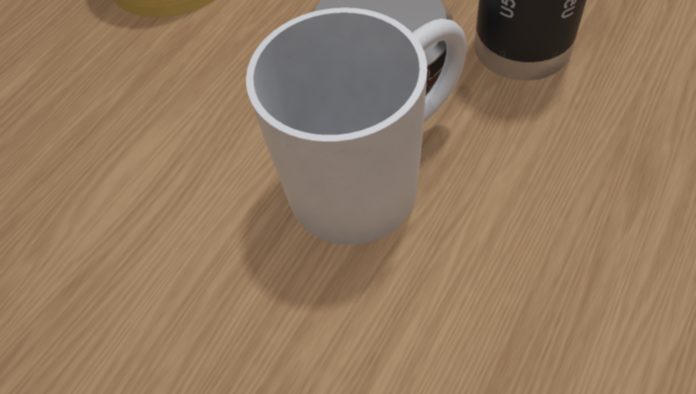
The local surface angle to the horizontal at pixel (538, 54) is 90 degrees.
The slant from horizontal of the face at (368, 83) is 88 degrees.
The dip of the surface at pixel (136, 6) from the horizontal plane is 90 degrees.
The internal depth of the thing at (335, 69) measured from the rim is 9 cm.
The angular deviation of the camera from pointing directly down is 33 degrees.
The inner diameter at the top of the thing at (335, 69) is 7 cm.
